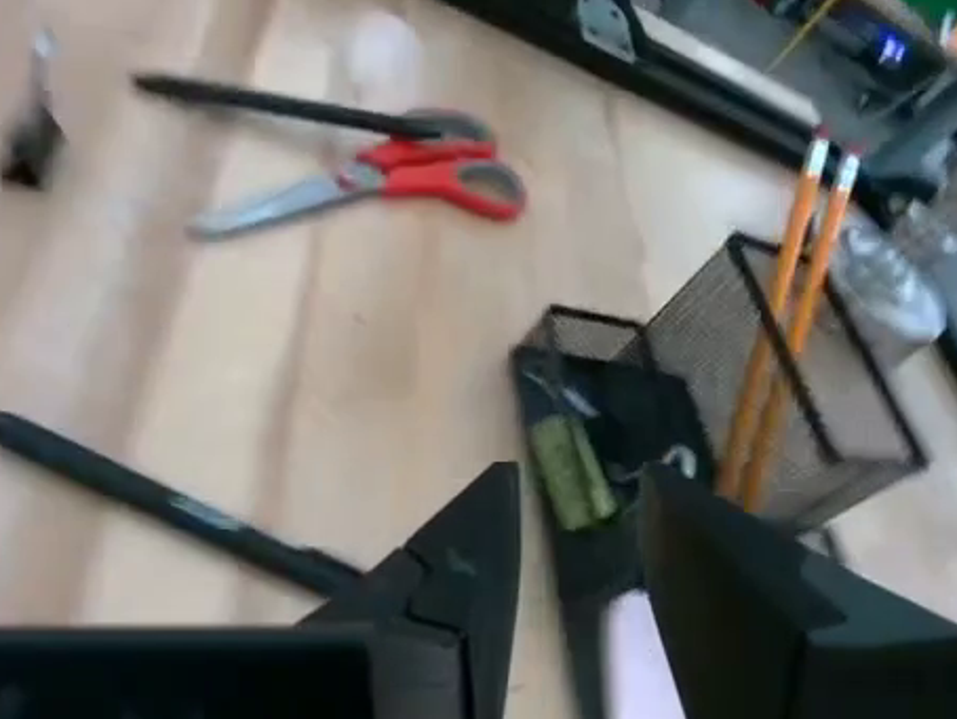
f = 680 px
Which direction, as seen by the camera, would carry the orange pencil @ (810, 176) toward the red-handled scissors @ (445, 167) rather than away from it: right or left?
left
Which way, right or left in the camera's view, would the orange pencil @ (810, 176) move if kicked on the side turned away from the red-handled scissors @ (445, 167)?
left
